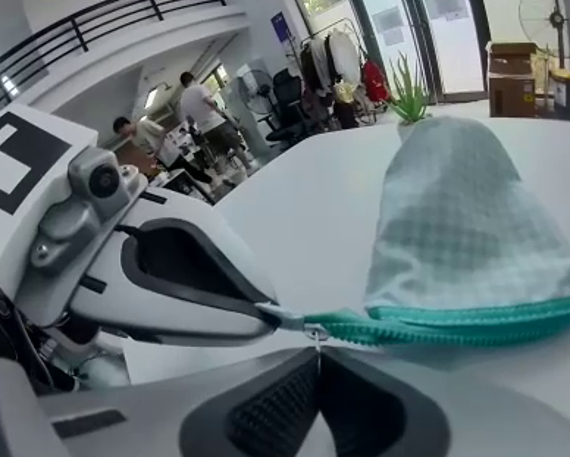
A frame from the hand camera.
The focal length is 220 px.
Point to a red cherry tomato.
I don't see a red cherry tomato.
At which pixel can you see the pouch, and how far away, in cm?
<473, 224>, 10.9 centimeters
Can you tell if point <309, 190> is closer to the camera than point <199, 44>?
Yes
